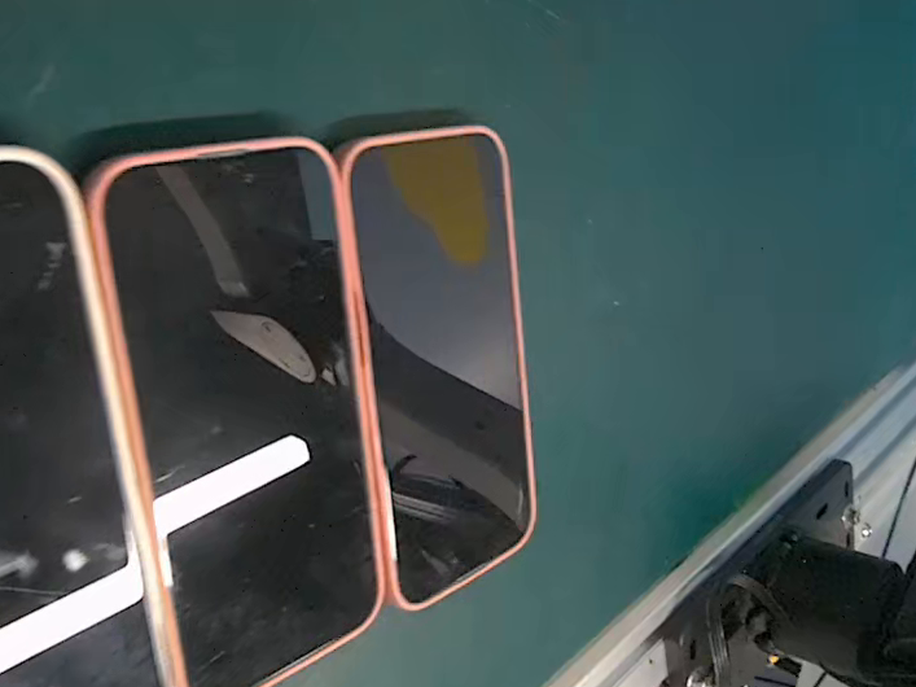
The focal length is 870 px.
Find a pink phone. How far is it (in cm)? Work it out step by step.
Position in the image: (428, 182)
Edge pixels: (422, 131), (463, 584)
Apparent span = sqrt((463 - 422)^2 + (584 - 131)^2) = 455 px
True span: about 15.3 cm
Depth = focal length * true span / apparent span = 870 * 15.3 / 455 = 29.3 cm
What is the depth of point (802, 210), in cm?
48.3
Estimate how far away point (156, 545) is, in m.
0.23
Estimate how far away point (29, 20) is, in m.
0.20
